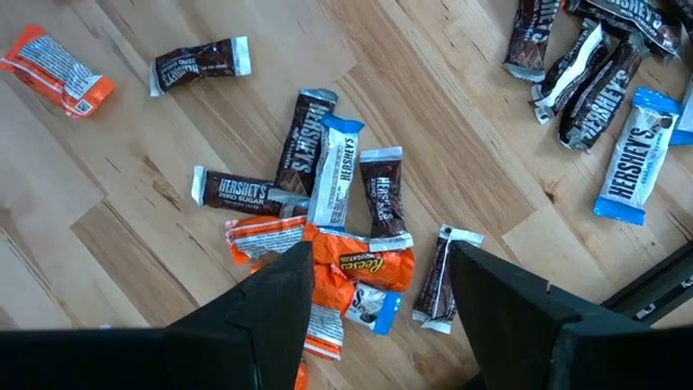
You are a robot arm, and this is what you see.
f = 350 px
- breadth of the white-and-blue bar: 27 mm
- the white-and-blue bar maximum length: 79 mm
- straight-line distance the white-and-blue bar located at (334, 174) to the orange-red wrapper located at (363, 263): 67 mm
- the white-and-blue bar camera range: 251 mm
